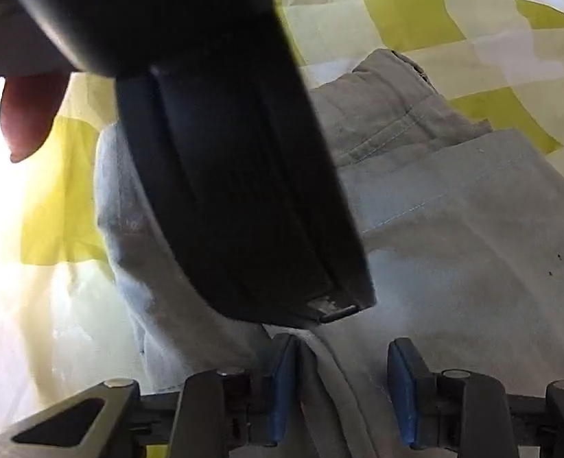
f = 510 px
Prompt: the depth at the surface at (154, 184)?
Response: 5.4 cm or so.

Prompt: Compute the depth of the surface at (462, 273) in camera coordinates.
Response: The depth is 17.9 cm.

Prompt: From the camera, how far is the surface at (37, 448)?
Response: I'd estimate 6.5 cm.

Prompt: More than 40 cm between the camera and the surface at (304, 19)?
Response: No

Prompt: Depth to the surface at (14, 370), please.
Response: Somewhere near 15.4 cm.

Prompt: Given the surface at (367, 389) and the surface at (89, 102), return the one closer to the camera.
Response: The surface at (367, 389) is closer to the camera.

